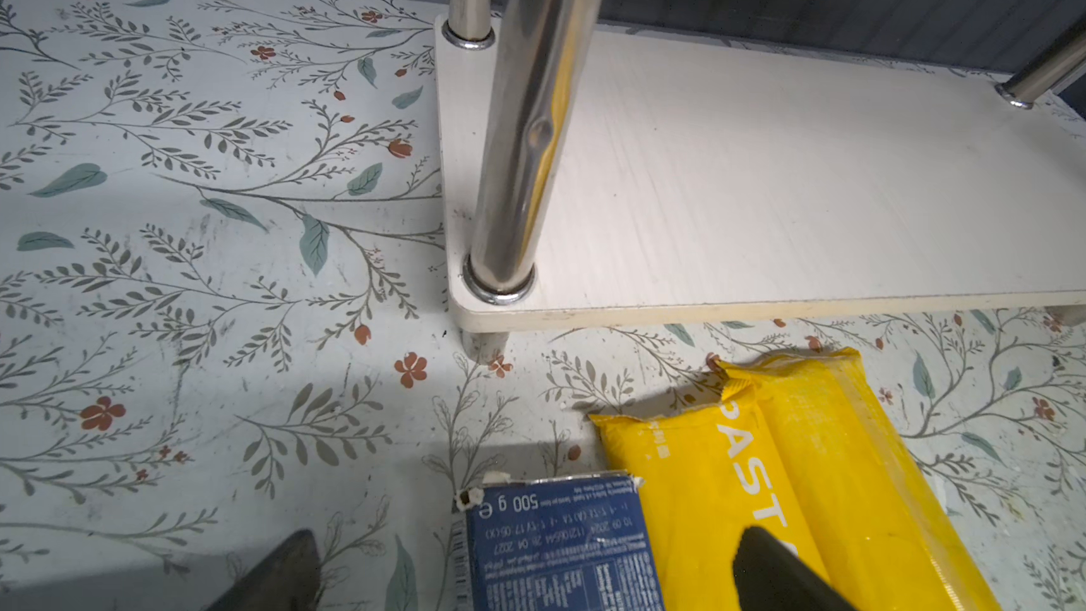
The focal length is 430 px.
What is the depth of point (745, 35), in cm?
50.0
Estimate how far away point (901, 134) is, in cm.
28.7
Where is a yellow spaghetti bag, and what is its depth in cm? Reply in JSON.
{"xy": [903, 570], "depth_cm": 18.3}
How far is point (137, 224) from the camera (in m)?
0.22
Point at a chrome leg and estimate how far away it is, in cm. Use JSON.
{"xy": [554, 4], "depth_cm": 8.5}
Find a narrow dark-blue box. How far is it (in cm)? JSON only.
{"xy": [562, 607], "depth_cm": 14.9}
